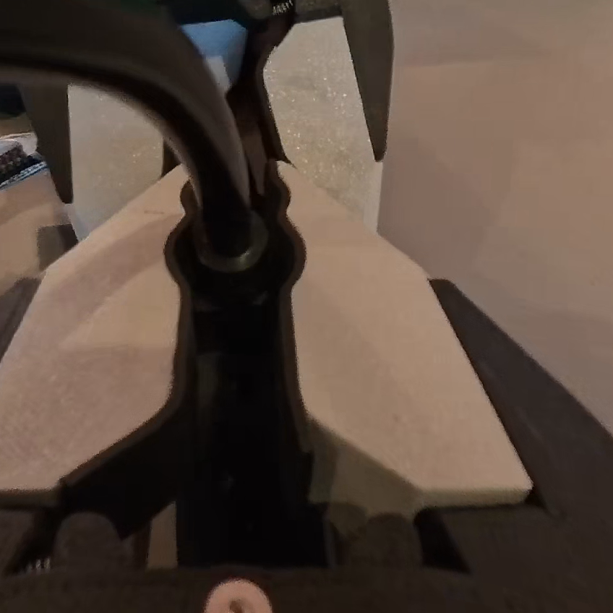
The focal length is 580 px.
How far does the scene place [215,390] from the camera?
0.606ft

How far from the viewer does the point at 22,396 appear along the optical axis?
7.3 centimetres

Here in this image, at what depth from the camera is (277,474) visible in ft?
0.571

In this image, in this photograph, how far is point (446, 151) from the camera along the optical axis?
233 mm

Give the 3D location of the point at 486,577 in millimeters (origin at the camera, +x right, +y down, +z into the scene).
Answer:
(16, 25, 64)

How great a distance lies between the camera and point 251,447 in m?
0.177

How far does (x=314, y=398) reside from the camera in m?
0.078

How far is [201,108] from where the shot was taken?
6.2 cm

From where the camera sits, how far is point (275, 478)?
0.569 feet

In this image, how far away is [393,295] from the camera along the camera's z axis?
0.311 feet
